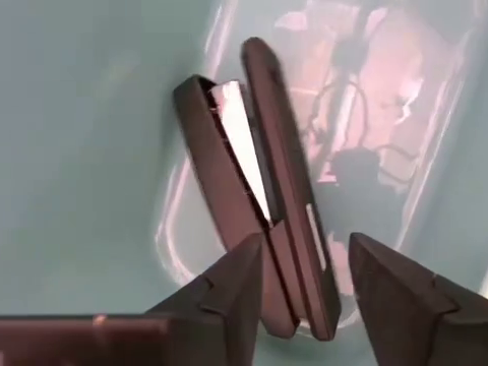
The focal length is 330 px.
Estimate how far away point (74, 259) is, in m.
0.167
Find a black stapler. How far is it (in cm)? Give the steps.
Location: (299, 294)
Opposite edges: (227, 84), (295, 330)
Apparent span = √((295 − 227)² + (330 − 84)²) = 255 px
Actual span ≈ 13.6 cm
Distance from the camera = focal length × actual span / apparent span = 330 × 13.6 / 255 = 17.6 cm
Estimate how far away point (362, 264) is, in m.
0.093
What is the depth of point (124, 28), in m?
0.157
